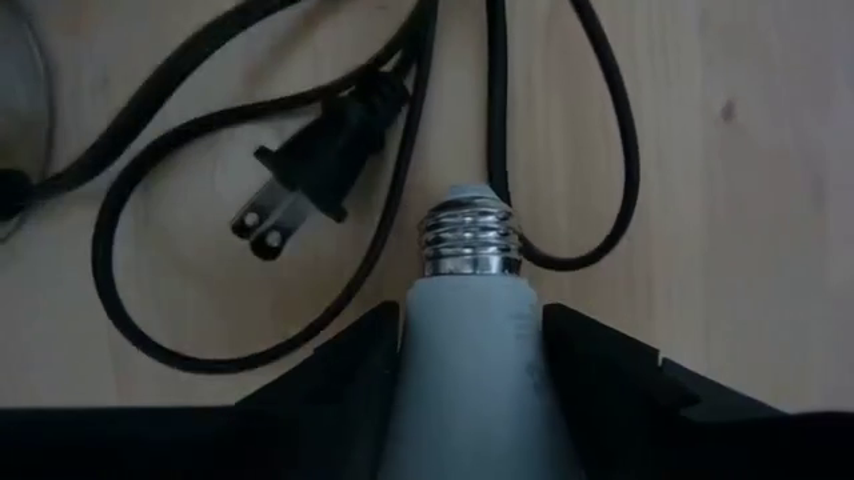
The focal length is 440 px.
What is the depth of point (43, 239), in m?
0.113
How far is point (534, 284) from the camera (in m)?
0.134
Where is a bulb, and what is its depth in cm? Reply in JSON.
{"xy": [475, 428], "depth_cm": 8.3}
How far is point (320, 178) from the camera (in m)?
0.110
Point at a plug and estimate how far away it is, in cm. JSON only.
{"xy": [315, 166], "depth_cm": 10.9}
